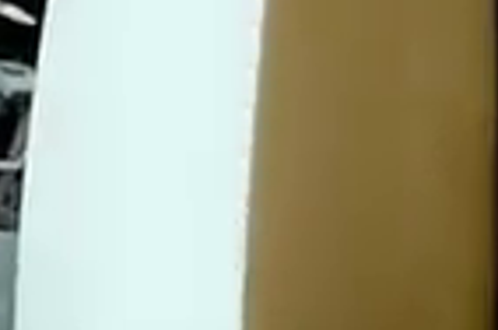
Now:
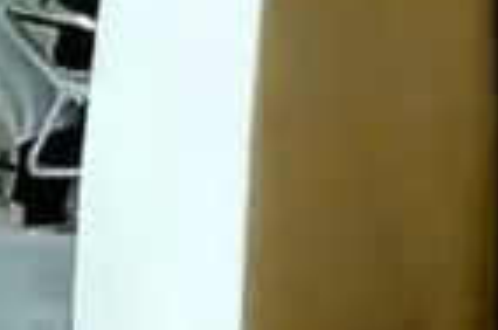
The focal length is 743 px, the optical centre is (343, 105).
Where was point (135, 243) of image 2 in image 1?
[88, 239]
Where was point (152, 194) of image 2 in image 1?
[107, 194]
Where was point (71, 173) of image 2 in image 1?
[3, 165]
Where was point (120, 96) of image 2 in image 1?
[71, 90]
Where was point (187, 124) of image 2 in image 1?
[149, 124]
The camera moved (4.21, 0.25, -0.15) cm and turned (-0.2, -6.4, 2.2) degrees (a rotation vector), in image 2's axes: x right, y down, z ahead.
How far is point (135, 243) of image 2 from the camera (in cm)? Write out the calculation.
In image 1: (88, 239)
Lens distortion: too large to triangulate
Estimated depth ≈ 72.9 cm
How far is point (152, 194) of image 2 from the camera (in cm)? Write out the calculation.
In image 1: (107, 194)
Lens distortion: too large to triangulate
Estimated depth ≈ 71.1 cm
